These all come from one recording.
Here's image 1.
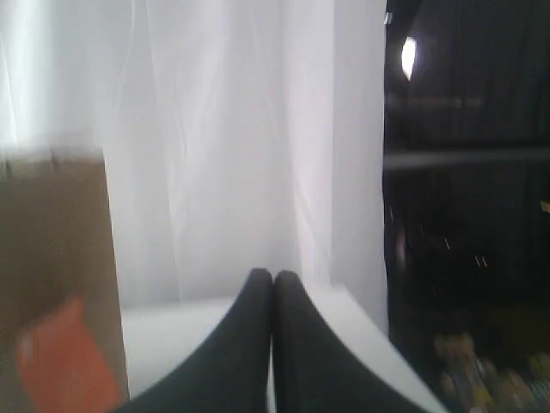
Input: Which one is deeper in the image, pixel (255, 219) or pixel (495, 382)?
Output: pixel (495, 382)
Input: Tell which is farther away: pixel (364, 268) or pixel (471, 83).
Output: pixel (471, 83)
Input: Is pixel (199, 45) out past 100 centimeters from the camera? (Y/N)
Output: N
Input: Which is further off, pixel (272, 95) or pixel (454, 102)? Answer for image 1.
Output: pixel (454, 102)
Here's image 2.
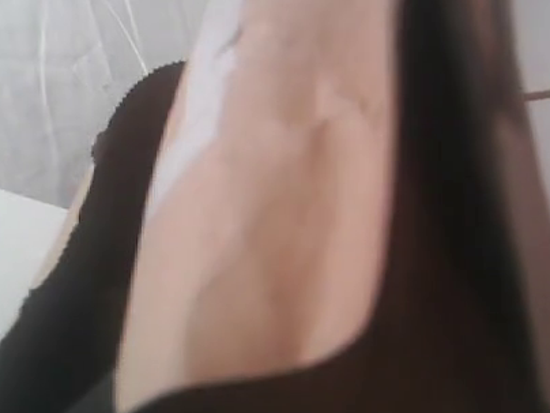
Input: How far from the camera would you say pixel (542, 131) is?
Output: about 39.0 centimeters
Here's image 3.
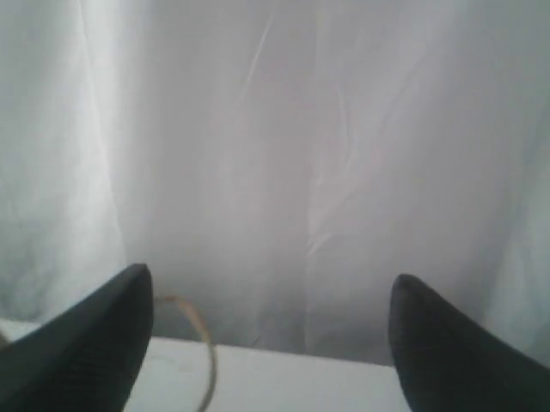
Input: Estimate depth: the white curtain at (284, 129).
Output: about 41.0 centimeters
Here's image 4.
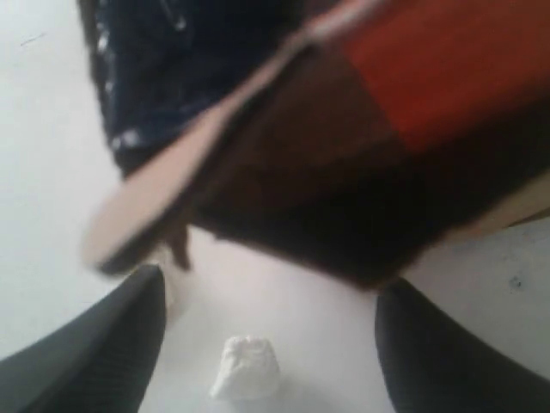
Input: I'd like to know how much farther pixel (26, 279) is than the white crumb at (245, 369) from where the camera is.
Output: about 4.5 centimeters
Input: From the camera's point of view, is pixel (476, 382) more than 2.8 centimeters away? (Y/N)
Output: Y
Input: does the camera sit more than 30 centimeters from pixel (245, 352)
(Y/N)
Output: N
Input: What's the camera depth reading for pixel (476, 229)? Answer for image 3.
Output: about 44.4 centimeters
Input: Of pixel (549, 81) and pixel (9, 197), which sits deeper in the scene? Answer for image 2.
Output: pixel (9, 197)
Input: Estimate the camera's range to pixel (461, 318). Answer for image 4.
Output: about 18.1 centimeters
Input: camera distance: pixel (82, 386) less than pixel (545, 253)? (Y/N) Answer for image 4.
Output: Y
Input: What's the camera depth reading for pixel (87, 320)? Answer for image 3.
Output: about 8.5 centimeters
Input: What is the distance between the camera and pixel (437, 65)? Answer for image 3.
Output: about 36.3 centimeters
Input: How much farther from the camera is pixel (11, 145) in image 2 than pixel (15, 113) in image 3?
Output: 25.0 centimeters
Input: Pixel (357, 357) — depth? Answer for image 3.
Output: about 55.7 centimeters
